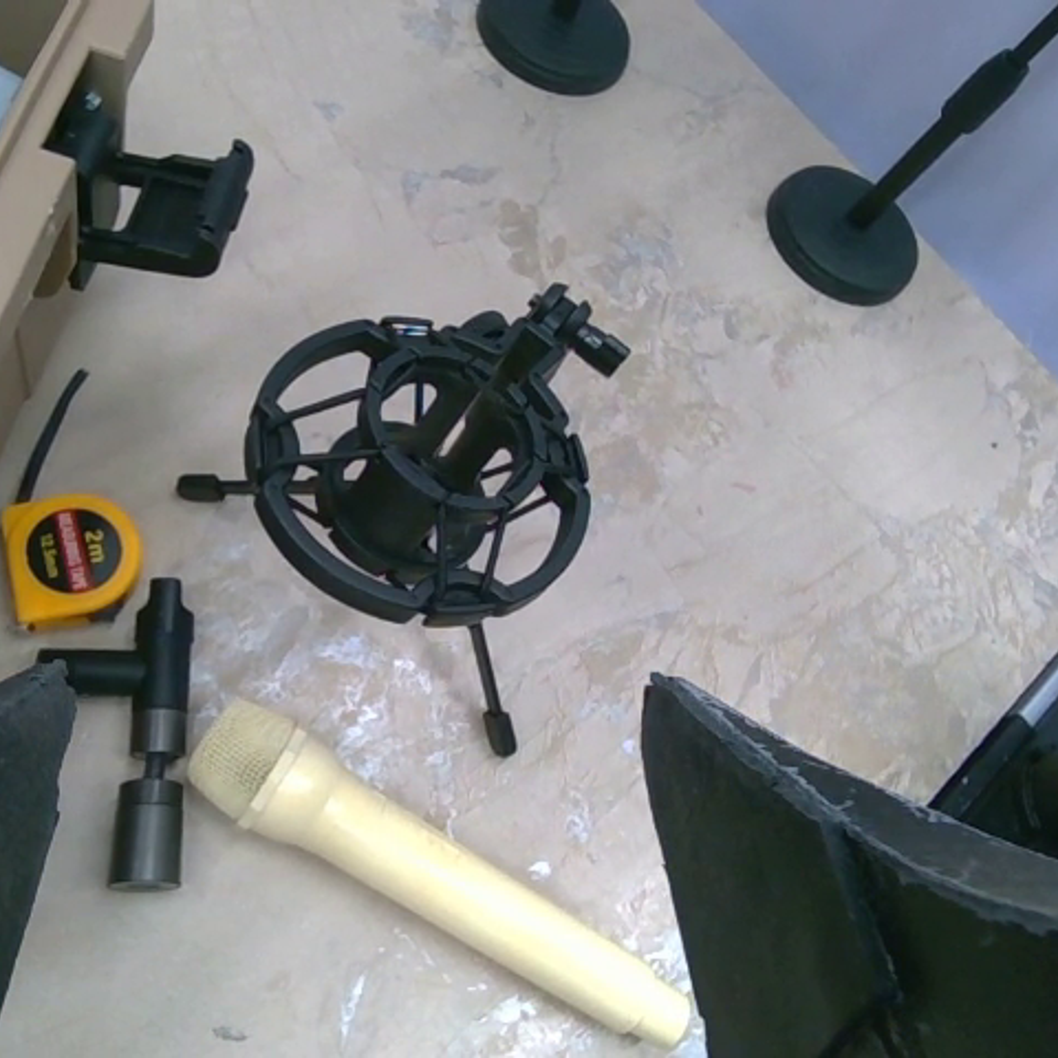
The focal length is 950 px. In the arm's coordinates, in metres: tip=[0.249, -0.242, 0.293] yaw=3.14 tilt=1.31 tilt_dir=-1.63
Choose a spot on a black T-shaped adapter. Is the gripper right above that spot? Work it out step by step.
Black T-shaped adapter: pixel (144, 673)
Spot straight below the gripper: (232, 888)
Offset right in the image: about -0.046 m
Offset up in the image: about 0.082 m
Image right, in the arm's axes = (cos(yaw), sin(yaw)) = (cos(3.14), sin(3.14)) = (-1.000, 0.002)
Image up, in the arm's axes = (-sin(yaw), cos(yaw)) = (-0.002, -1.000)
Move = offset right * image right + offset up * image up = -0.046 * (-1.000, 0.002) + 0.082 * (-0.002, -1.000) = (0.046, -0.082) m
Goal = tip + move = (0.249, -0.242) + (0.046, -0.082) = (0.295, -0.324) m
Length of the move = sqrt(0.046^2 + (-0.082)^2) = 0.094 m
Lined up (within 0.02 m)? 0.094 >= 0.02, so no
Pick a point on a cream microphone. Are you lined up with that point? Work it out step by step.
Cream microphone: pixel (267, 772)
Spot straight below the gripper: (232, 888)
Offset right in the image: about 0.007 m
Offset up in the image: about 0.038 m
Image right, in the arm's axes = (cos(yaw), sin(yaw)) = (cos(3.14), sin(3.14)) = (-1.000, 0.002)
Image up, in the arm's axes = (-sin(yaw), cos(yaw)) = (-0.002, -1.000)
Move = offset right * image right + offset up * image up = 0.007 * (-1.000, 0.002) + 0.038 * (-0.002, -1.000) = (-0.007, -0.038) m
Goal = tip + move = (0.249, -0.242) + (-0.007, -0.038) = (0.242, -0.280) m
Length of the move = sqrt((-0.007)^2 + (-0.038)^2) = 0.039 m
Lined up (within 0.02 m)? 0.039 >= 0.02, so no
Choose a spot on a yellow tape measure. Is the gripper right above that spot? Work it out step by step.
Yellow tape measure: pixel (73, 541)
Spot straight below the gripper: (232, 888)
Offset right in the image: about -0.082 m
Offset up in the image: about 0.138 m
Image right, in the arm's axes = (cos(yaw), sin(yaw)) = (cos(3.14), sin(3.14)) = (-1.000, 0.002)
Image up, in the arm's axes = (-sin(yaw), cos(yaw)) = (-0.002, -1.000)
Move = offset right * image right + offset up * image up = -0.082 * (-1.000, 0.002) + 0.138 * (-0.002, -1.000) = (0.082, -0.138) m
Goal = tip + move = (0.249, -0.242) + (0.082, -0.138) = (0.331, -0.380) m
Length of the move = sqrt(0.082^2 + (-0.138)^2) = 0.161 m
Lined up (within 0.02 m)? 0.161 >= 0.02, so no
